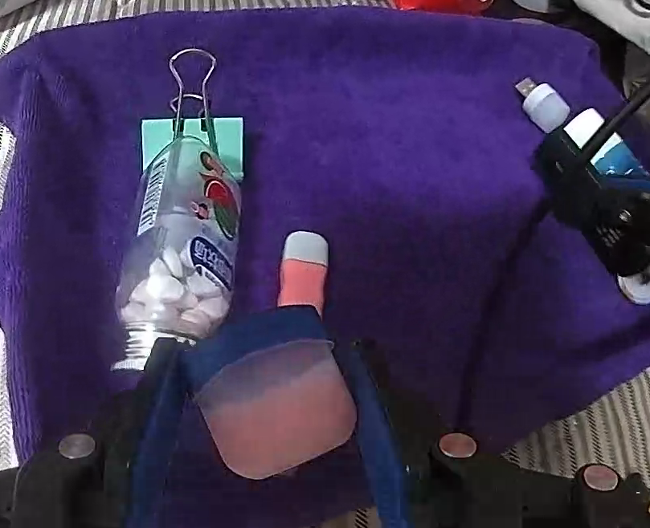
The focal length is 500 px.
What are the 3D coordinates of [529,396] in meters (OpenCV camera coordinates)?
(0.083, 0.054, 0.183)

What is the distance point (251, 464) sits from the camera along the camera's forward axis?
10.5 centimetres

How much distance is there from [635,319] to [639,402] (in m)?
0.04

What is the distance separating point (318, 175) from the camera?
213mm

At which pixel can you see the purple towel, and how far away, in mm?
[394, 152], 232 mm

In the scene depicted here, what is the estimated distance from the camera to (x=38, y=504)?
0.06 m

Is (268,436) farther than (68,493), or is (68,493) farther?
(268,436)

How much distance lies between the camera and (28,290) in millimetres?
128

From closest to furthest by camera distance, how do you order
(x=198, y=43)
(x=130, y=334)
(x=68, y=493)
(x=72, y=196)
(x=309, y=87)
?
1. (x=68, y=493)
2. (x=130, y=334)
3. (x=72, y=196)
4. (x=198, y=43)
5. (x=309, y=87)

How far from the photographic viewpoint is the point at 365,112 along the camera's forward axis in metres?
0.24

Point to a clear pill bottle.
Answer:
(181, 248)

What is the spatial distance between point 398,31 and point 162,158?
15.8 centimetres

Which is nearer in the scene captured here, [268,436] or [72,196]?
[268,436]

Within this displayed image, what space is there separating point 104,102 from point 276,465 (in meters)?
0.17

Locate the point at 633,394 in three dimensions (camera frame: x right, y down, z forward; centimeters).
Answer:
(15.1, 6.5, 20.0)

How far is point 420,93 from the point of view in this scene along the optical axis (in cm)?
25.9

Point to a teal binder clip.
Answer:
[198,127]

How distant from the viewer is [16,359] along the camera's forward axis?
116mm

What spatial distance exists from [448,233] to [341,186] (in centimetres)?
5.2

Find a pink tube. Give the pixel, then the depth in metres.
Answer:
(302, 280), 0.173 metres

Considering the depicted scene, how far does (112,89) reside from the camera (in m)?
0.20
